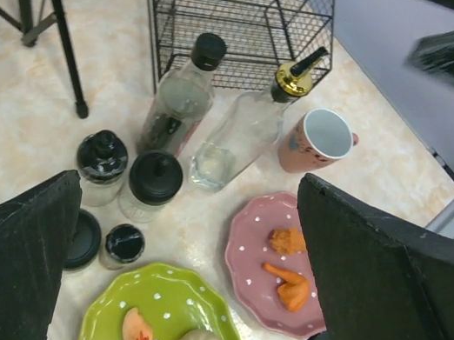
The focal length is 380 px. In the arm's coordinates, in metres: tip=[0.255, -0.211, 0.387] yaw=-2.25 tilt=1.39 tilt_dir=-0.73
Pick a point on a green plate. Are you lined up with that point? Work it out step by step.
Green plate: at (180, 305)
Spot straight below the gripper: (109, 289)
Offset right in the image: about 0.091 m
Offset up in the image: about -0.014 m
Image right, in the arm's axes = (cos(yaw), sin(yaw)) = (cos(-2.25), sin(-2.25)) = (-0.628, -0.778)
Image up, in the arm's axes = (-sin(yaw), cos(yaw)) = (0.778, -0.628)
Move = offset right * image right + offset up * image up = 0.091 * (-0.628, -0.778) + (-0.014) * (0.778, -0.628) = (-0.068, -0.062) m
Goal = tip + move = (0.255, -0.211) + (-0.068, -0.062) = (0.187, -0.273) m
Distance to move = sqrt((-0.068)^2 + (-0.062)^2) = 0.092 m
Lined up (within 0.02 m)? 0.092 >= 0.02, so no
